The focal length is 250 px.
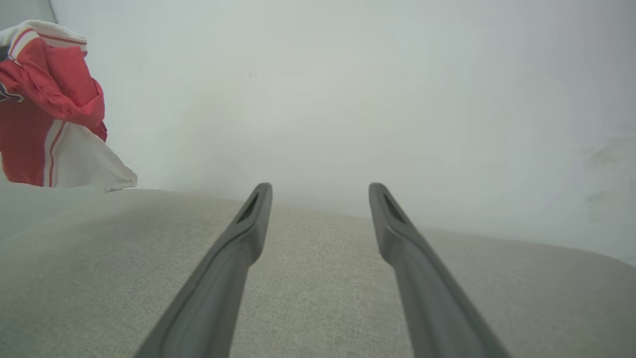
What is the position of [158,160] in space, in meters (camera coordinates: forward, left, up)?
(0.794, 0.519, 0.052)

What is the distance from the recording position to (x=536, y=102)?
0.437m

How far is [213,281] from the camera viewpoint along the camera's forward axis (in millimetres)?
66

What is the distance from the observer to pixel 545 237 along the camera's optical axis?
1.705 ft

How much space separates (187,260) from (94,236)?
0.215m

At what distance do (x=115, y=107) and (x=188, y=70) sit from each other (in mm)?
345

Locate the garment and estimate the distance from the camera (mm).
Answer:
(44,115), 275 mm

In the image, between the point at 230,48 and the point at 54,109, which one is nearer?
the point at 54,109

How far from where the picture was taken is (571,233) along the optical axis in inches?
19.66

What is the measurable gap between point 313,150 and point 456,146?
0.322 metres

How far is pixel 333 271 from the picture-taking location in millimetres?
320

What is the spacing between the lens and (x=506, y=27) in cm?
41.1

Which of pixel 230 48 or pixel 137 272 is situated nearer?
pixel 137 272

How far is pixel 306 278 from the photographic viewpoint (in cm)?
31.1

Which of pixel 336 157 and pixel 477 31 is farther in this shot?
pixel 336 157

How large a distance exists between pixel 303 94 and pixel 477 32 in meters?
0.359

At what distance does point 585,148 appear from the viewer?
43.7cm

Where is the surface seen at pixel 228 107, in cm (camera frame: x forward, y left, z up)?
(63.8, 22.9, 18.1)
